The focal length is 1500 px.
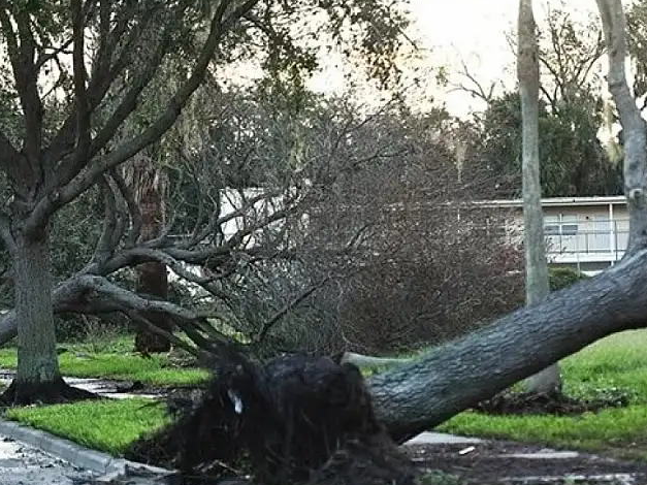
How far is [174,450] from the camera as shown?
1344 cm

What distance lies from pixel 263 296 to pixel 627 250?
10641 mm

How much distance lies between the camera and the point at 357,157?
26.3 meters

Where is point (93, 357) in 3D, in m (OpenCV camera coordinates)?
(-5.42, 2.71, 35.59)

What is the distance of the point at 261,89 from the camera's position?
23.5 meters

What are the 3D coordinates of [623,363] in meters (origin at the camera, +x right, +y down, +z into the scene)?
(4.20, 1.69, 20.90)

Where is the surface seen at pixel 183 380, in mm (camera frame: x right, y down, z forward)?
(-2351, 2309, 25274)

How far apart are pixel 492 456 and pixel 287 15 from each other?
9.70 m

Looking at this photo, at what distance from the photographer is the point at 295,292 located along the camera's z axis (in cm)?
2441

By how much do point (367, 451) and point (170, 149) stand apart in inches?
670

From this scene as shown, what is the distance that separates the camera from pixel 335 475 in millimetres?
11599

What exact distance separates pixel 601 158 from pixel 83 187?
124 feet

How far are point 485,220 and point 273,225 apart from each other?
3916mm

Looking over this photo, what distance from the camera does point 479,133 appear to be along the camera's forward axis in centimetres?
4605

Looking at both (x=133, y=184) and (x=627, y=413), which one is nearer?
(x=627, y=413)

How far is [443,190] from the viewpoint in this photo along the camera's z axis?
26.9 metres

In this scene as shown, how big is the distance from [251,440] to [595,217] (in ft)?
135

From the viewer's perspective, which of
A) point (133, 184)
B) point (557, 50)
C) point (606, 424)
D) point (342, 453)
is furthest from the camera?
point (557, 50)

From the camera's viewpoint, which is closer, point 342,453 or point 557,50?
point 342,453

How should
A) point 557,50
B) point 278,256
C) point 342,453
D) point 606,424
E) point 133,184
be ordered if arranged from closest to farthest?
point 342,453 → point 606,424 → point 278,256 → point 133,184 → point 557,50

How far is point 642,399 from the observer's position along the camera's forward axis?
17.8 m

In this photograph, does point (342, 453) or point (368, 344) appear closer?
point (342, 453)

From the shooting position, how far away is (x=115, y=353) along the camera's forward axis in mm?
37328
